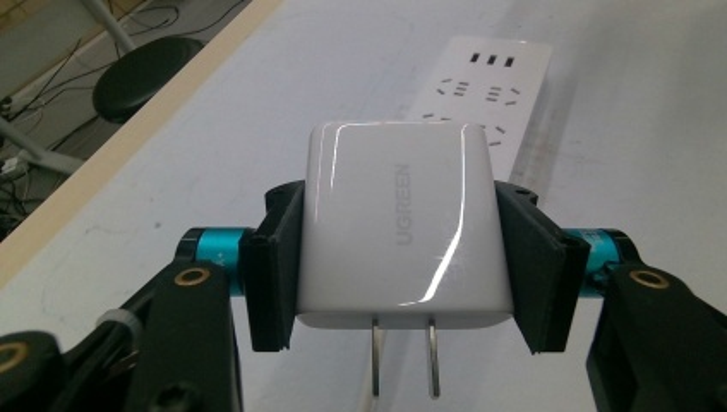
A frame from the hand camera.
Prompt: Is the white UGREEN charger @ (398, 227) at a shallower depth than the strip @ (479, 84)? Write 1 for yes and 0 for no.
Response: 1

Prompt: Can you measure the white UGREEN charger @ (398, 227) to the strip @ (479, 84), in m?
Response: 0.241 m

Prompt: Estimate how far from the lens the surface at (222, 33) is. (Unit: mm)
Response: 511 mm

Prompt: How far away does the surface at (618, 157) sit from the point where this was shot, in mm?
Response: 267 mm

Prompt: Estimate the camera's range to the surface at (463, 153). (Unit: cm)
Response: 10.1 cm

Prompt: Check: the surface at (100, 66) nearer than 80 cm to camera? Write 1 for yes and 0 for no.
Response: 0

